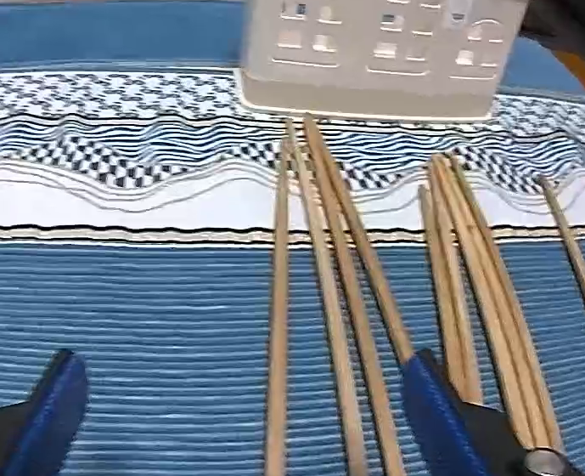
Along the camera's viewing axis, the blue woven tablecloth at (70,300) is 211 mm out.
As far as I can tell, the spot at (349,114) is 343 mm from the camera.
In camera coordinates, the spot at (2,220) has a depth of 234 mm.
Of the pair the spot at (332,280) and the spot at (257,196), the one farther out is the spot at (257,196).
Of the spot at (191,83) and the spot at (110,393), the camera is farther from the spot at (191,83).
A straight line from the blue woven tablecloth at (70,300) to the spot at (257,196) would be 111 mm long.
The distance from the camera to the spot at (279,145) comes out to 308 mm.
